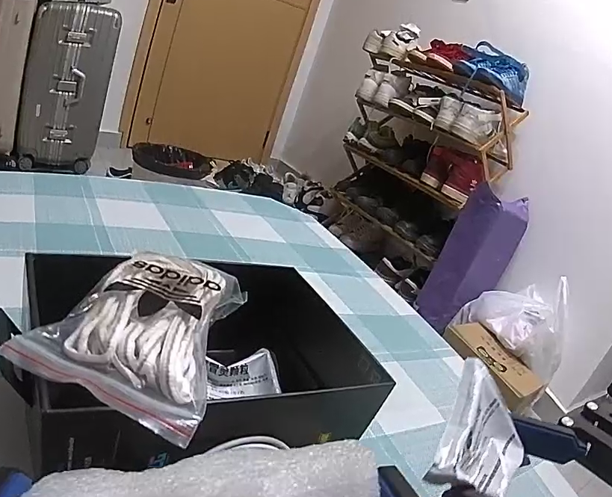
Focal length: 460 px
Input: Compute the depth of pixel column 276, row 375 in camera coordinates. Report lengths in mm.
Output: 292 millimeters
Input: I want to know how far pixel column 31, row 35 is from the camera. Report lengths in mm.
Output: 1443 millimeters
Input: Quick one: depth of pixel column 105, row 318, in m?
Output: 0.170 meters
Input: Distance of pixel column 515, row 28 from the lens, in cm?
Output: 156.1 centimeters
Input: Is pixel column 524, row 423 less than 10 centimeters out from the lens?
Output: no
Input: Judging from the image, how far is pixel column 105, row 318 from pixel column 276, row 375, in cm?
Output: 14.7 centimeters
